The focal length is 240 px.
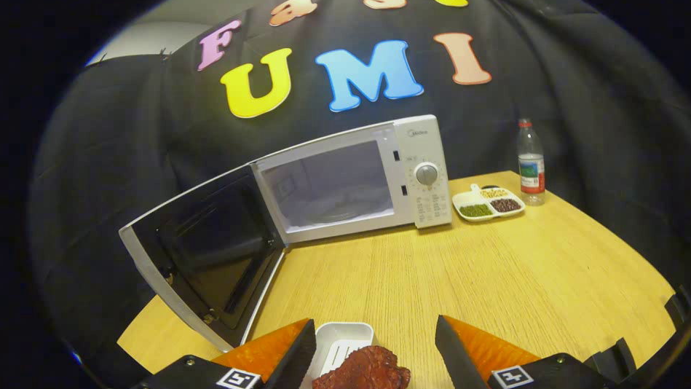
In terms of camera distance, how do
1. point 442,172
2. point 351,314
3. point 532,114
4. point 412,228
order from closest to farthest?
point 351,314, point 442,172, point 412,228, point 532,114

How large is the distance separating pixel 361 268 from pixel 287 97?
0.75m

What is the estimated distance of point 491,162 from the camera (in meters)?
0.75

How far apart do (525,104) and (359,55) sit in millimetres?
641

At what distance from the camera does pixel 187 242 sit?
0.802 feet

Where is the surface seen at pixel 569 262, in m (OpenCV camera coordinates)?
(0.323, 0.099, 0.218)

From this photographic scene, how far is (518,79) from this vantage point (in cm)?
61.6

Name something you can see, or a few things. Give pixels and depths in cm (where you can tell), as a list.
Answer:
- clear water bottle (531, 163)
- white divided dish (488, 202): 46.8 cm
- wooden table (486, 270): 28.0 cm
- white microwave (356, 180)

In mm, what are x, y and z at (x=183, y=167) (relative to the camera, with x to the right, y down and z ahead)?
(-760, -175, 928)

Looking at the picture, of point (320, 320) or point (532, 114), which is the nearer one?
point (320, 320)

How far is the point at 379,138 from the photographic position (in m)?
0.41

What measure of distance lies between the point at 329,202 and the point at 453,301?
0.36 m

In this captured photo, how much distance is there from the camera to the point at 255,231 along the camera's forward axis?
44.2 cm

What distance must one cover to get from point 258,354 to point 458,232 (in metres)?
0.41

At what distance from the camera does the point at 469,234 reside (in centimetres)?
38.6

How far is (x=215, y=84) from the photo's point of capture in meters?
0.82

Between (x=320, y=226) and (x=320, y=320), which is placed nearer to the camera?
(x=320, y=320)

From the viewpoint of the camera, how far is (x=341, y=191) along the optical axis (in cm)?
51.9
